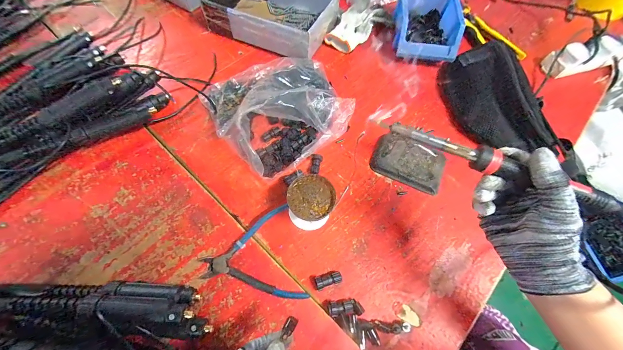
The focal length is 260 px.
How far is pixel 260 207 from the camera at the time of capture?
1.400 ft

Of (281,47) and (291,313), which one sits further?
(281,47)

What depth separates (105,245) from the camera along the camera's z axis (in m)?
0.381

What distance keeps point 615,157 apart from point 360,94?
3.264 feet

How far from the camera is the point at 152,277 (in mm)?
365

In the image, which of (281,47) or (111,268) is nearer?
(111,268)

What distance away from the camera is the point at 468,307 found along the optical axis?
0.370m

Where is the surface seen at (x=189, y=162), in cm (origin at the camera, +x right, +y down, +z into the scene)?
(-20.8, -2.2, 45.0)

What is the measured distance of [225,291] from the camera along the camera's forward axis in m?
0.359

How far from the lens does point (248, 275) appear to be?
14.36 inches

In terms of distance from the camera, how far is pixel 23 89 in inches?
17.57

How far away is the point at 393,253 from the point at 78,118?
0.527m

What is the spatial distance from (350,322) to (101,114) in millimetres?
491

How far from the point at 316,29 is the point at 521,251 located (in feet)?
1.607

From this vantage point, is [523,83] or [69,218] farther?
[523,83]

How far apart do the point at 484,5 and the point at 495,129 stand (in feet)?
1.382

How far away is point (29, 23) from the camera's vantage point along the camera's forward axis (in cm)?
58.0

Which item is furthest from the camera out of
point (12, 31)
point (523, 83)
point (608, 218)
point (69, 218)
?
point (608, 218)

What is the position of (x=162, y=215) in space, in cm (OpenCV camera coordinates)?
(-22.8, 6.2, 40.1)

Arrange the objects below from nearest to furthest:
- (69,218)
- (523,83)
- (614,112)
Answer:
(69,218), (523,83), (614,112)

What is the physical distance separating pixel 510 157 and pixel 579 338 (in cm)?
17.9

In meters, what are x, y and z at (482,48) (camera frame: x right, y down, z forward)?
(0.318, -0.236, 0.489)

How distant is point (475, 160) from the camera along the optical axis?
0.842 ft
